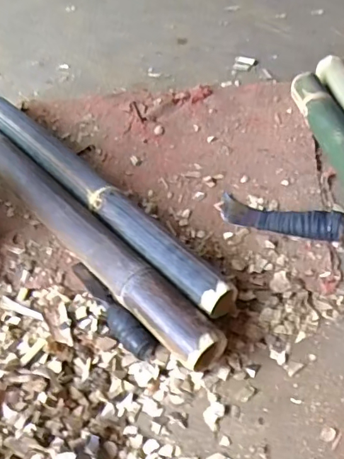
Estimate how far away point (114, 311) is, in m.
0.68
